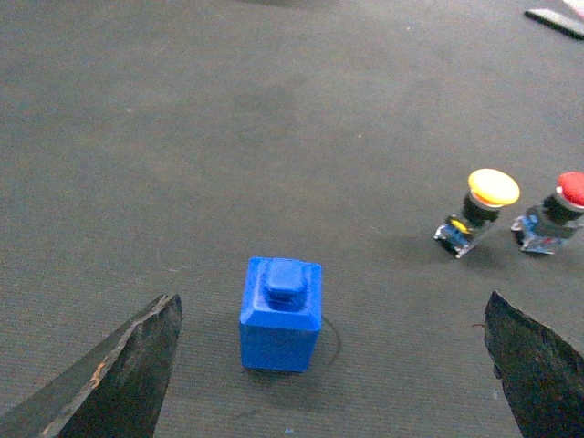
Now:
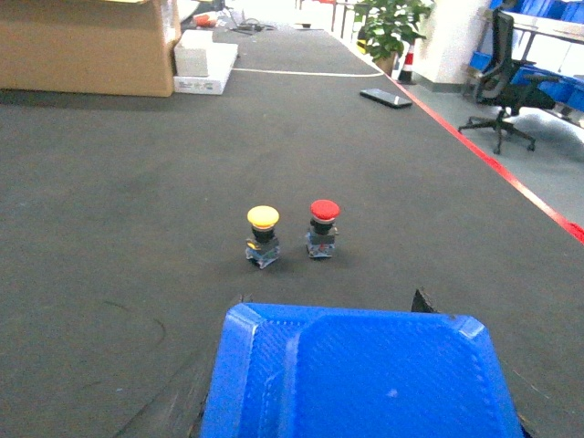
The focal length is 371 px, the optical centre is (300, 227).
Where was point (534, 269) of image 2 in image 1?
out of view
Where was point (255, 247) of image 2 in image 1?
[466, 230]
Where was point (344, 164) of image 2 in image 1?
[528, 111]
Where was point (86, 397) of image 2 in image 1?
[244, 436]
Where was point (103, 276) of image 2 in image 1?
[241, 232]
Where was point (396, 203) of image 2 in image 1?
out of view
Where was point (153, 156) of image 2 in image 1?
[280, 65]
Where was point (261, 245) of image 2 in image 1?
[476, 227]
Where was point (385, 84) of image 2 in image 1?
[557, 4]
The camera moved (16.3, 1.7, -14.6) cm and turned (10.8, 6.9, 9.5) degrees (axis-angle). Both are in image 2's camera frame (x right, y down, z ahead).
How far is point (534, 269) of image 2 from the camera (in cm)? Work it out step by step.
In image 1: out of view, so can't triangulate
Estimated depth: about 54.0 cm
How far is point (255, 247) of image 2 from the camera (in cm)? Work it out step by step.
In image 1: (466, 230)
Lens distortion: small
Without the rotation = (466, 230) rotated by (-10.8, -6.9, -9.5) degrees = (421, 276)
Disparity in x = 421 - 255 = 166 px
Pixels from centre = 421 - 300 = 121 px
Depth = (focal length * move right - pixels from centre * move ahead) / disparity = (371 * 16.3 - 121 * (-14.6)) / 166 = (6047.3 - (-1766.6)) / 166 = 7813.9 / 166 = 47.1 cm
